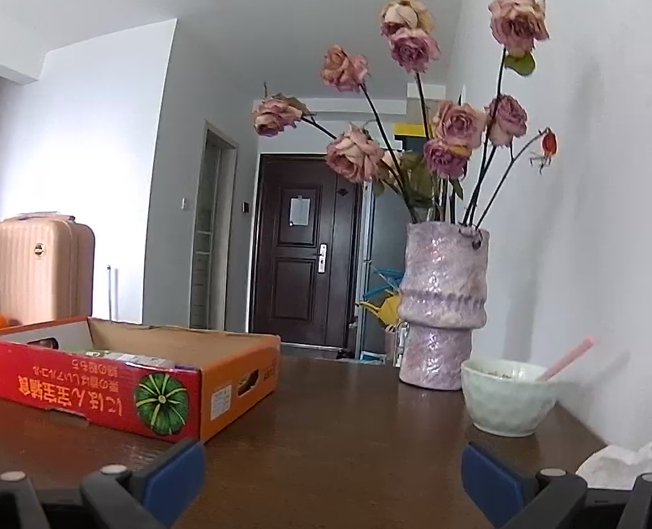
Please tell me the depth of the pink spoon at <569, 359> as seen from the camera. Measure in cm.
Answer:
It's 39.8 centimetres away.
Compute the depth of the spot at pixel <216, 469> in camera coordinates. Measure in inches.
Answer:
The depth is 13.4 inches.
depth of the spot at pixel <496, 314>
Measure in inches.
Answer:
Looks like 47.8 inches.
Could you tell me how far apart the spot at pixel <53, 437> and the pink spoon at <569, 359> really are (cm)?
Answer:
It comes to 49.4 centimetres.
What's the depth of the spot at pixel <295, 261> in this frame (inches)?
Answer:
I'd estimate 203.6 inches.
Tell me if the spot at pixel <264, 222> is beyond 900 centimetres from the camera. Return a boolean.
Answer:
false
